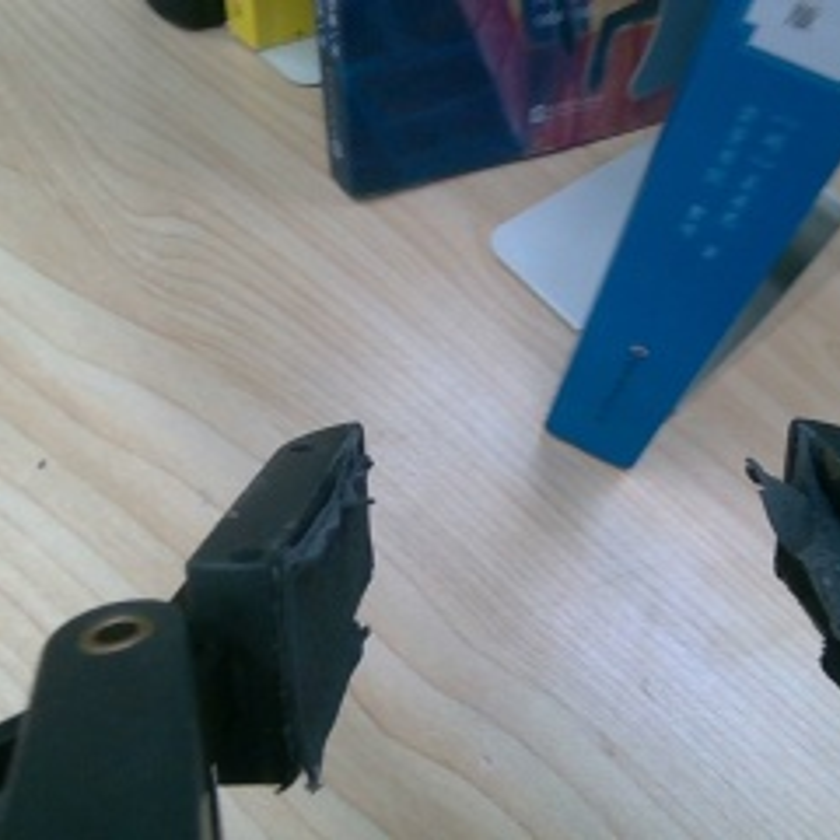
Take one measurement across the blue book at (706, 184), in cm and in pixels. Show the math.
Real size ≈ 2.8 cm
Opposite edges: (655, 149), (787, 241)
Apparent size = sqrt((787 - 655)^2 + (241 - 149)^2) = 161 px
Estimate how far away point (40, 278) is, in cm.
20.8
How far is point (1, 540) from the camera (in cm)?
17.2
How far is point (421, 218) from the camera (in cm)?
24.7
